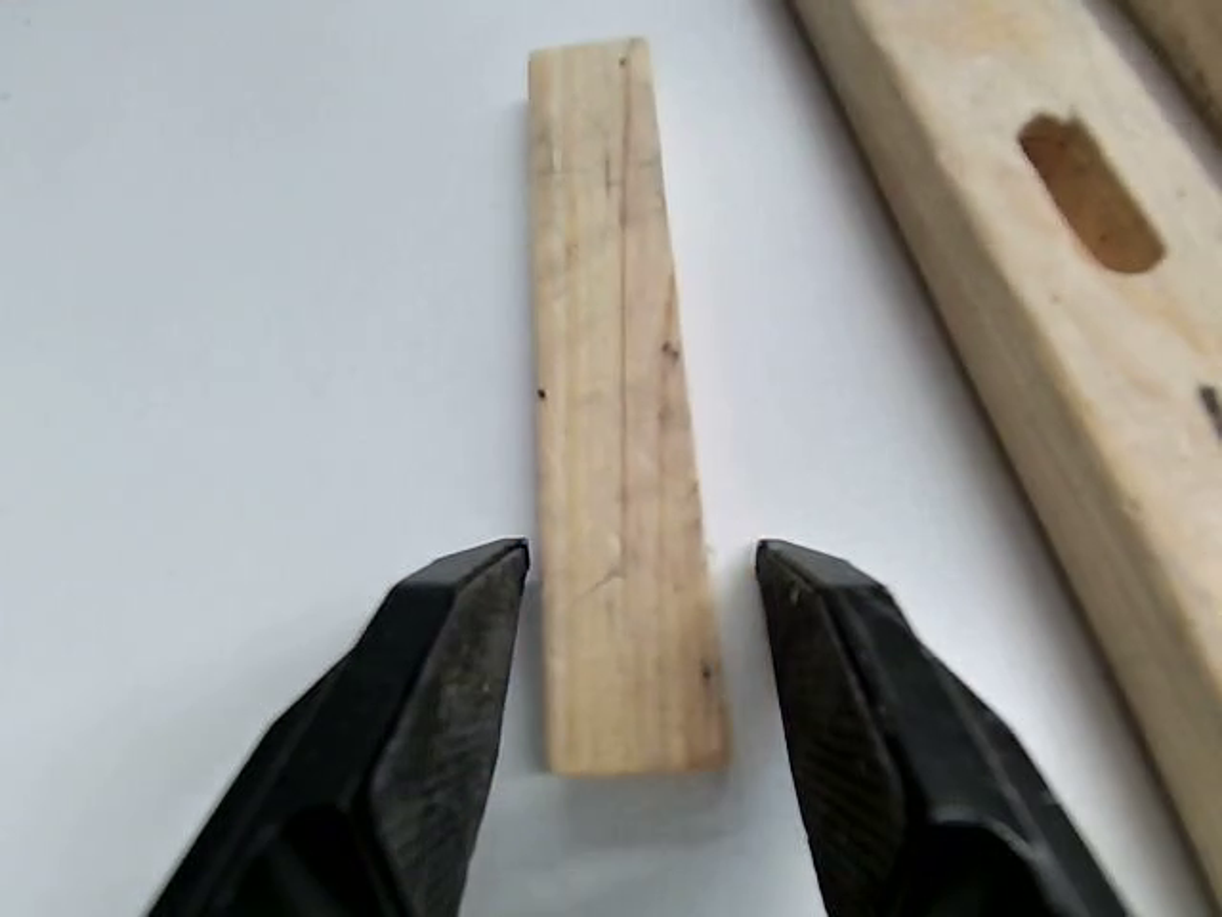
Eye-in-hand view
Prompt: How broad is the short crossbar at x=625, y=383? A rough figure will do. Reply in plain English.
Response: To grasp the short crossbar at x=625, y=383, the gripper must open about 3 cm.

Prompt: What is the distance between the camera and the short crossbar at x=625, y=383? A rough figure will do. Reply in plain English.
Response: The short crossbar at x=625, y=383 is at a depth of 10 cm.

